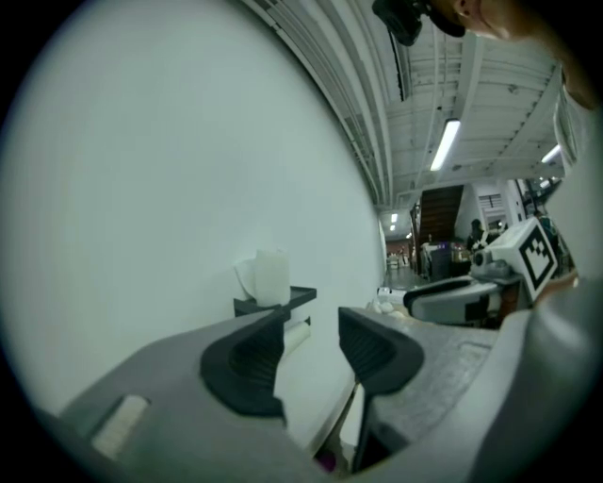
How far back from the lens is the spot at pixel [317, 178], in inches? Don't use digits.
Twenty-four inches.
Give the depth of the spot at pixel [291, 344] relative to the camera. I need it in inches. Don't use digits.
Nine inches.
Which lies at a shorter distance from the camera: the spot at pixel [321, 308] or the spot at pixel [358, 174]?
The spot at pixel [321, 308].
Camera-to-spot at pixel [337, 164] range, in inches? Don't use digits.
Thirty-nine inches.
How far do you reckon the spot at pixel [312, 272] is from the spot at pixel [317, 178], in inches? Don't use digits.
Sixteen inches.
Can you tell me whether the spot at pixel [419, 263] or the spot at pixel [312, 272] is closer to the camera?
The spot at pixel [312, 272].
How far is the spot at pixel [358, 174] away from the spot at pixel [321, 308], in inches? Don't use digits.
Seventy-four inches.
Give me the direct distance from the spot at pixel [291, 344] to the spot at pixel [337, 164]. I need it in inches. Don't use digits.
Forty-four inches.
